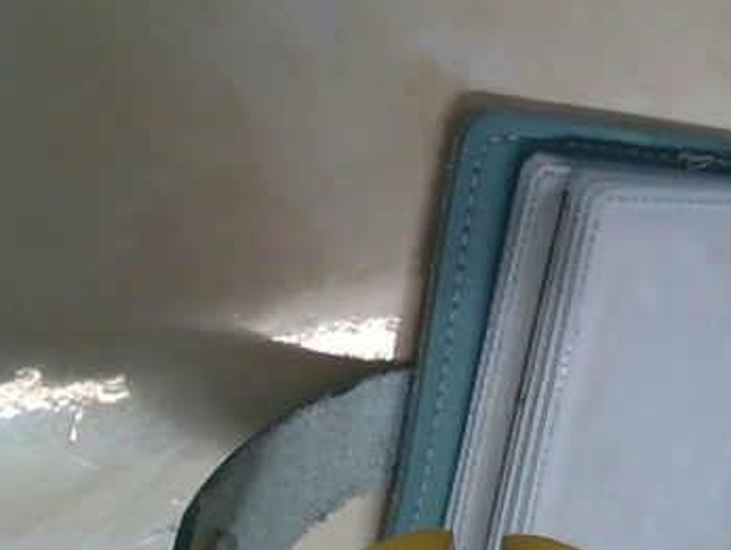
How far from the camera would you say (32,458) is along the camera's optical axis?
117 millimetres

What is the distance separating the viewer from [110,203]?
10.8cm

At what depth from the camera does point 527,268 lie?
0.408 ft

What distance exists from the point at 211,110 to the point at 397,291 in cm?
3.8

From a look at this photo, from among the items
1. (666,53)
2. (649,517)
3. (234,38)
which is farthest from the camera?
(649,517)

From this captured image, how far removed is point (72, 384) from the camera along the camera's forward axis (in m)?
0.115

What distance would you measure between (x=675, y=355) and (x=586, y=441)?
21 millimetres

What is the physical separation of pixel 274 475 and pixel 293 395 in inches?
0.49

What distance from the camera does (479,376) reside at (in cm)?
13.0

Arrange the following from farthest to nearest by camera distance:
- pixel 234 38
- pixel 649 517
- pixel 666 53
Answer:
pixel 649 517, pixel 666 53, pixel 234 38

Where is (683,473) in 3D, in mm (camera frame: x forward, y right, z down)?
(146, 58, 36)

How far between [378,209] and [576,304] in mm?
33

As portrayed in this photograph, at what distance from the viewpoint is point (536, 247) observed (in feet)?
0.404

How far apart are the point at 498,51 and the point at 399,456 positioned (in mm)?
65

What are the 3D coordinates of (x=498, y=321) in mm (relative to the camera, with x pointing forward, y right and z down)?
(126, 21, 7)

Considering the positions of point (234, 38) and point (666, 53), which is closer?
point (234, 38)

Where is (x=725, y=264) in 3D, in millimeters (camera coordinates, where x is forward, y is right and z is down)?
(131, 60, -2)

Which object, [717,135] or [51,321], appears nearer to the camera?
[51,321]

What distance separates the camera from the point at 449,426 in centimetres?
13.4

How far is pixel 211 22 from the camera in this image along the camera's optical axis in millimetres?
104

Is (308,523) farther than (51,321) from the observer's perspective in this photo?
Yes

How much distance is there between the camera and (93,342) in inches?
4.49

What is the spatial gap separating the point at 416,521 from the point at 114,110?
7.9cm
